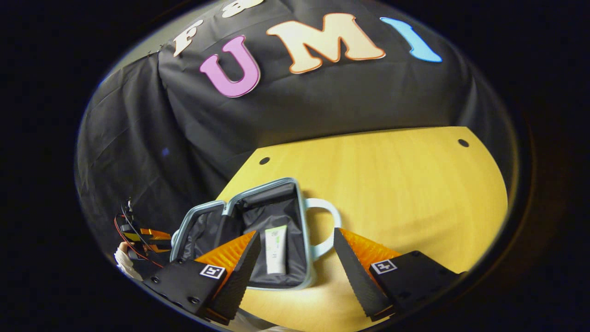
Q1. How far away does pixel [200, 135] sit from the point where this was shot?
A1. 80.7cm

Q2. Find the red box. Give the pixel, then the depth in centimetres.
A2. I don't see the red box anywhere in the frame.

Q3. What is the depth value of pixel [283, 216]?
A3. 35.8cm

